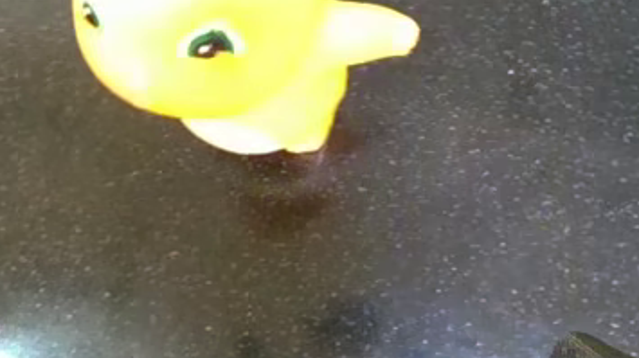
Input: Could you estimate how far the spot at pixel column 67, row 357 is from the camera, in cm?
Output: Looks like 23 centimetres.
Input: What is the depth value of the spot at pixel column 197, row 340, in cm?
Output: Maybe 23 centimetres.
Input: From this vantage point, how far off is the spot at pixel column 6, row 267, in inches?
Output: The camera is 9 inches from the spot at pixel column 6, row 267.
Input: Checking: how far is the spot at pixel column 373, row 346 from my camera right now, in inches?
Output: About 9 inches from the camera.
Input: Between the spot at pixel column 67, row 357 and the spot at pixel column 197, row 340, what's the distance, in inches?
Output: Roughly 2 inches in a straight line.
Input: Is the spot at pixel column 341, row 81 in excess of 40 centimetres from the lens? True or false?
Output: false
